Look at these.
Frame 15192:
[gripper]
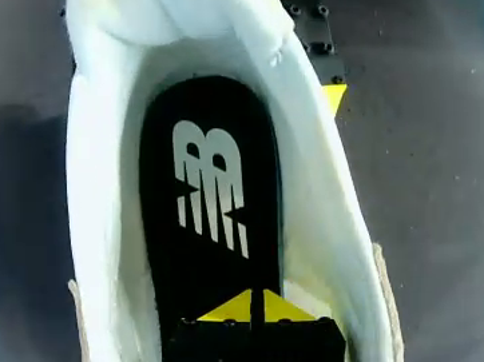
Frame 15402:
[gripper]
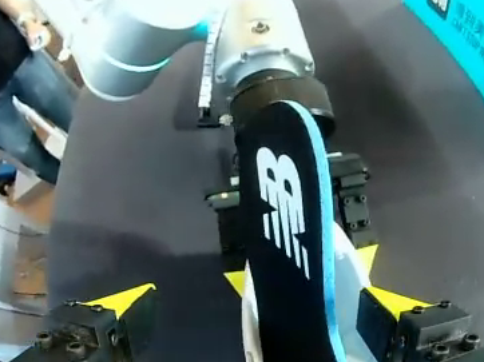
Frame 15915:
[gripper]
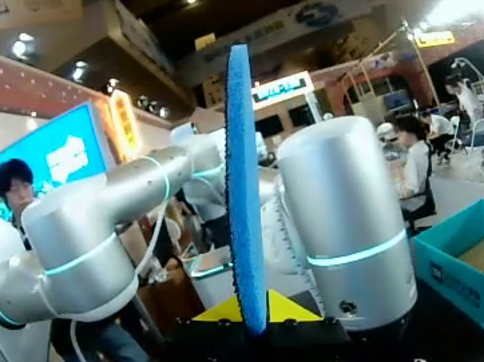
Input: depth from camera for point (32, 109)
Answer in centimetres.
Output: Looking through the camera, point (32, 109) is about 268.9cm away.
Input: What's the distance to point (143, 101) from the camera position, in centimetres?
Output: From the look of it, point (143, 101) is 637.3cm from the camera.
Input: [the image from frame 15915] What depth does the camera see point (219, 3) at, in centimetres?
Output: Seen from the camera, point (219, 3) lies at a depth of 559.0cm.
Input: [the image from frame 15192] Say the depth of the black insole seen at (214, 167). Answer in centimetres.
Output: The black insole seen at (214, 167) is at a depth of 11.5cm.
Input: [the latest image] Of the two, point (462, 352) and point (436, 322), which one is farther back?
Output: Comparing how far point (462, 352) and point (436, 322) are from the camera, the farther is point (436, 322).
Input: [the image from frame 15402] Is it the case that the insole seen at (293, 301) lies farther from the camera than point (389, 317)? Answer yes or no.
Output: Yes
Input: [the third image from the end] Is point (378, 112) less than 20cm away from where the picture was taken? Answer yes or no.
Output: Yes
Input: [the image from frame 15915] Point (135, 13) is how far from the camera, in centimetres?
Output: Relative to the camera, point (135, 13) sits at a depth of 479.1cm.
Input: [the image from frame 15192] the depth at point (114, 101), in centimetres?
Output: Seen from the camera, point (114, 101) lies at a depth of 7.9cm.
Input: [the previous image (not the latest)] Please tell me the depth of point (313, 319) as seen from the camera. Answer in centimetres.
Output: Along the camera's viewing axis, point (313, 319) is 11.2cm out.
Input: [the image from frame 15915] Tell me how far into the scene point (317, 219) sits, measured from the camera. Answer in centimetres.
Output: The range from the camera to point (317, 219) is 21.8cm.
